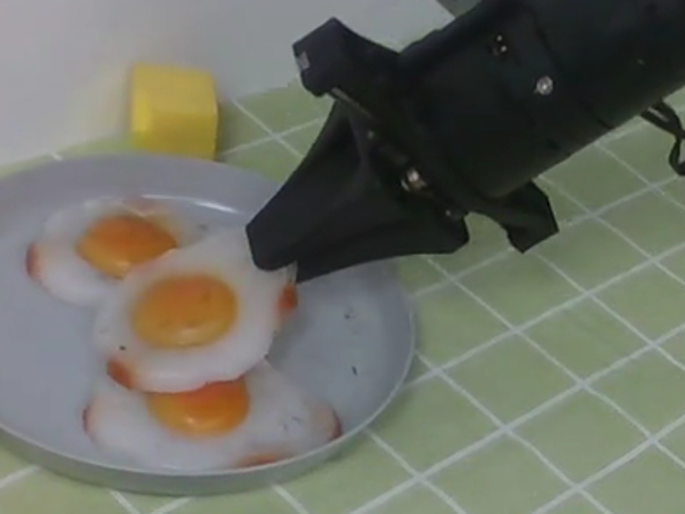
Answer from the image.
Prompt: Quick one: depth of the spot at (506, 471) in inches?
Response: 23 in

Prompt: Quick one: depth of the spot at (42, 223) in inches?
Response: 26 in

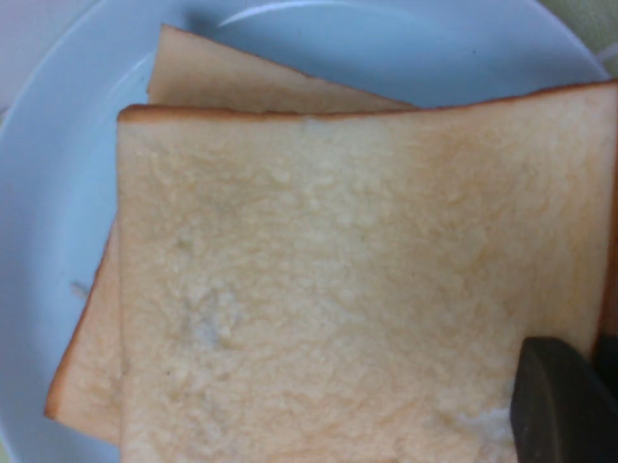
Prompt: Quick one: depth of the spot at (51, 260) in inches?
Response: 7 in

Prompt: Quick one: depth of the spot at (521, 208) in inches?
Response: 5 in

